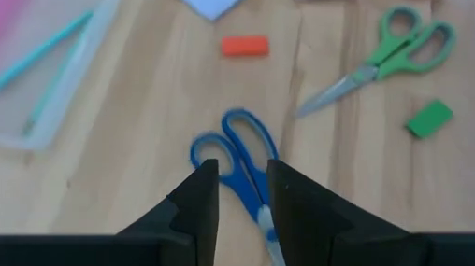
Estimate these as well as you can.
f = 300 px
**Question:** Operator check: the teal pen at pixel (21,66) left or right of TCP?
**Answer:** left

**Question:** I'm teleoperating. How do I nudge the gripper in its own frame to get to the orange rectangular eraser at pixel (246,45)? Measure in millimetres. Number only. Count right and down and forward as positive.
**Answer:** [21, -21, 236]

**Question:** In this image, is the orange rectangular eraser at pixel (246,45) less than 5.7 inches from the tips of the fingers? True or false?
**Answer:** false

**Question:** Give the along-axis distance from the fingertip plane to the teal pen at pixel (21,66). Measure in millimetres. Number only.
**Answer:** 229

